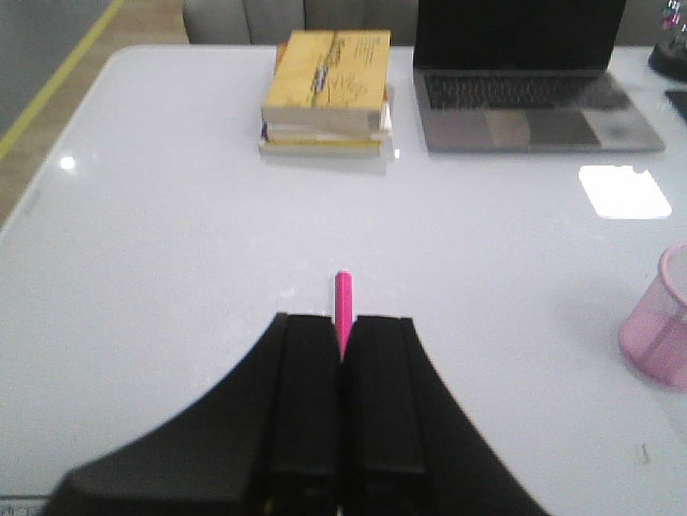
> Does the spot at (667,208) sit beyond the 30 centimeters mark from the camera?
Yes.
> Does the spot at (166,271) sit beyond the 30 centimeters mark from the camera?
Yes.
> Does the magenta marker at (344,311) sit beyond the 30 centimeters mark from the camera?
Yes.
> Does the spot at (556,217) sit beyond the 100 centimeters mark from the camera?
No.
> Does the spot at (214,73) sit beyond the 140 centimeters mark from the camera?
No.
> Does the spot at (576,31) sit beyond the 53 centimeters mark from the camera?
Yes.
